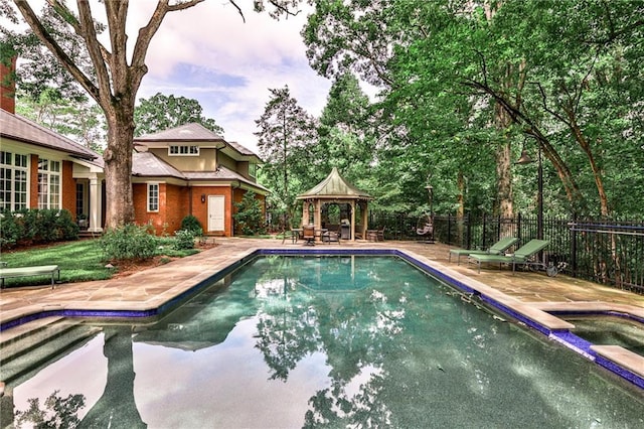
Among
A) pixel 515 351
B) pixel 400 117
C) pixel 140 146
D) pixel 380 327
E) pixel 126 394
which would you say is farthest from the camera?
pixel 140 146

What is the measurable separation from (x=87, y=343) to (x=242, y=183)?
1498 cm

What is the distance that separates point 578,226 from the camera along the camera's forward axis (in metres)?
7.77

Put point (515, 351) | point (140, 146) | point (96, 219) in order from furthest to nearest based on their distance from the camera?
point (140, 146), point (96, 219), point (515, 351)

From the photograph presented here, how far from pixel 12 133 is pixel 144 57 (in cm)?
528

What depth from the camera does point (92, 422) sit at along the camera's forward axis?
2.74 meters

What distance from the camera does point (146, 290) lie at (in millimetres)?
6207

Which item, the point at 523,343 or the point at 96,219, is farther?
the point at 96,219

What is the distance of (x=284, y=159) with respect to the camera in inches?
938

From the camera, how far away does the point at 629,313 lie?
16.5ft

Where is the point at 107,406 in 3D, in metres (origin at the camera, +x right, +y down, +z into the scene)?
(-2.03, 1.81, 3.00)

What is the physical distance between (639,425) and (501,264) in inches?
283

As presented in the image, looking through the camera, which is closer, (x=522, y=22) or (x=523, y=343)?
(x=523, y=343)

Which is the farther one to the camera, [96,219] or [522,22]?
[96,219]

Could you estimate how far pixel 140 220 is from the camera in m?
16.5

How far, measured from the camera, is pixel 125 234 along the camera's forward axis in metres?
8.95

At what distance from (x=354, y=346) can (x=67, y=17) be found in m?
12.2

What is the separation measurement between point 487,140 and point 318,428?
897 centimetres

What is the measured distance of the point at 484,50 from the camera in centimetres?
747

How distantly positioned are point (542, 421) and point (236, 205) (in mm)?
16897

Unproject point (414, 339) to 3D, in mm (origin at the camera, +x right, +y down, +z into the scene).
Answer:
(1378, 1874, 4738)

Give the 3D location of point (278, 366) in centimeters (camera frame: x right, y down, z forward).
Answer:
(-55, 190, 398)

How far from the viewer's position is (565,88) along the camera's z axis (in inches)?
369
